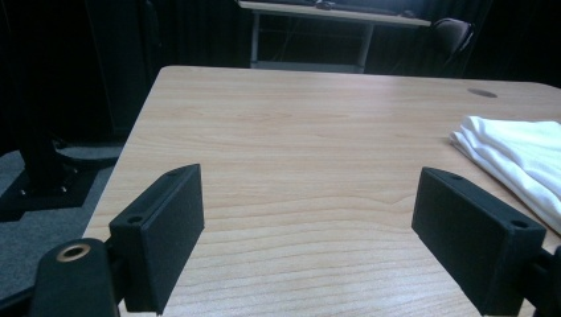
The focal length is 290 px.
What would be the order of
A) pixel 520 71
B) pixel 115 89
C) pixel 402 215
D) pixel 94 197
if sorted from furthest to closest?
pixel 520 71 > pixel 115 89 > pixel 94 197 > pixel 402 215

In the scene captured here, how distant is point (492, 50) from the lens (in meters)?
1.857

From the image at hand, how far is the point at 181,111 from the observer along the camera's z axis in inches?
12.45

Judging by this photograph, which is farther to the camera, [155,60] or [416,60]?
[416,60]

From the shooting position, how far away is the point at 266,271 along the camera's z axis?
15.3 cm

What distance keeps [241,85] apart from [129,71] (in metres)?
1.091

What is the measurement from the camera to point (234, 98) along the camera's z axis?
1.203 ft

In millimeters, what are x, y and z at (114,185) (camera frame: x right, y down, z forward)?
(-116, 19, 200)

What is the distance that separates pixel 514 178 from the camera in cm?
23.7

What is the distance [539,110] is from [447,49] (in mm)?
977

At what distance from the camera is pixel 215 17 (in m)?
1.806

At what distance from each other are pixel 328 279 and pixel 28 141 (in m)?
1.284

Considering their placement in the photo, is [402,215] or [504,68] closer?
[402,215]

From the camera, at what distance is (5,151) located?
121.3cm

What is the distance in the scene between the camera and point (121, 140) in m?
1.454

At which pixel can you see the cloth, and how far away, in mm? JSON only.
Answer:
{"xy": [519, 159], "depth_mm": 248}

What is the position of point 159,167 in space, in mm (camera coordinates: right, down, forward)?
(-94, 6, 223)

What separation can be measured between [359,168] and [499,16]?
7.224ft
